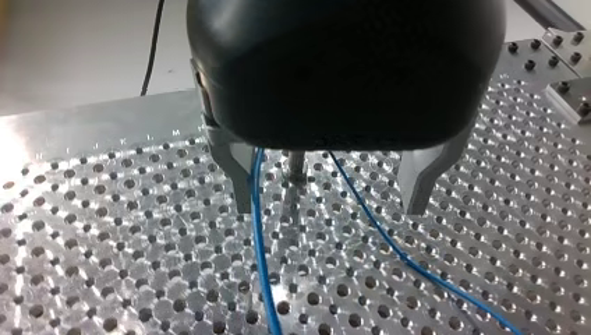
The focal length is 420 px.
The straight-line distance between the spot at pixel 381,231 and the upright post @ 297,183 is 2.8 in.
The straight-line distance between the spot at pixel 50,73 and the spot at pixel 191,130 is 27.9 in.
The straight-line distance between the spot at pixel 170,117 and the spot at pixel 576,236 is 12.9 in.
